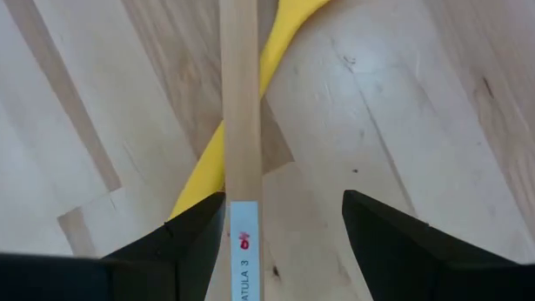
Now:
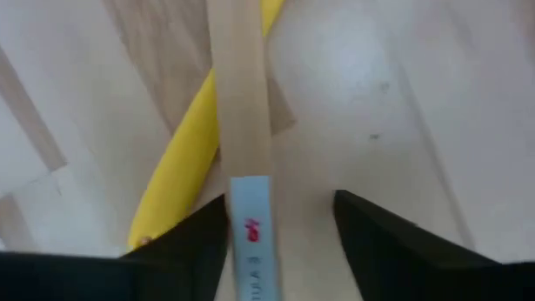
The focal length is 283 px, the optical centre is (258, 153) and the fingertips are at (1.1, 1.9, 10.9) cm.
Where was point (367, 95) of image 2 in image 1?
[349, 140]
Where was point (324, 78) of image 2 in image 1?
[316, 127]
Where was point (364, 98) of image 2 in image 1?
[346, 142]
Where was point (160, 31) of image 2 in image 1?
[195, 90]
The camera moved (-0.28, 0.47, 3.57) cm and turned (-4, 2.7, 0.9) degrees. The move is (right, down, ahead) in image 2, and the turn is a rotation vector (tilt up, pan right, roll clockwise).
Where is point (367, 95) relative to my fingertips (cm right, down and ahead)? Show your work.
In image 1: (349, 140)
Lens distortion: small
Without the rotation = (349, 140) rotated by (4, -2.7, -0.9) degrees = (335, 119)
Parallax in x = 335 − 367 = -32 px
Pixels from centre = 335 − 258 = 77 px
Depth = (focal length × move right − pixels from centre × move ahead) / parallax = (283 × (-0.28) − 77 × 3.57) / (-32) = (-79.24 − 274.89) / (-32) = -354.13 / (-32) = 11.1 cm
Right of the camera = (x − centre x) × depth / focal length = (367 − 258) × 11.1 / 283 = 4.3 cm
Down from the camera = (y − centre y) × depth / focal length = (95 − 153) × 11.1 / 283 = -2.3 cm
From the fingertips = (right, down, depth) − fingertips = (4.3, -2.3, 11.1) − (1.1, 1.9, 10.9) = (3.2, -4.2, 0.2) cm
Between the fingers? no
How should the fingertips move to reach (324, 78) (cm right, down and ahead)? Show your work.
In image 1: (316, 127)
Lens distortion: small
Without the rotation = (316, 127) rotated by (4, -2.7, -0.9) degrees = (302, 106)
Parallax in y = 106 − 78 = 28 px
Pixels from centre = 106 − 153 = -47 px
Depth = (focal length × move down − pixels from centre × move ahead) / parallax = (283 × 0.47 − (-47) × 3.57) / 28 = (133.01 − (-167.79)) / 28 = 300.8 / 28 = 10.7 cm
Right of the camera = (x − centre x) × depth / focal length = (324 − 258) × 10.7 / 283 = 2.5 cm
Down from the camera = (y − centre y) × depth / focal length = (78 − 153) × 10.7 / 283 = -2.8 cm
From the fingertips = (right, down, depth) − fingertips = (2.5, -2.8, 10.7) − (1.1, 1.9, 10.9) = (1.4, -4.7, -0.2) cm
Between the fingers? no
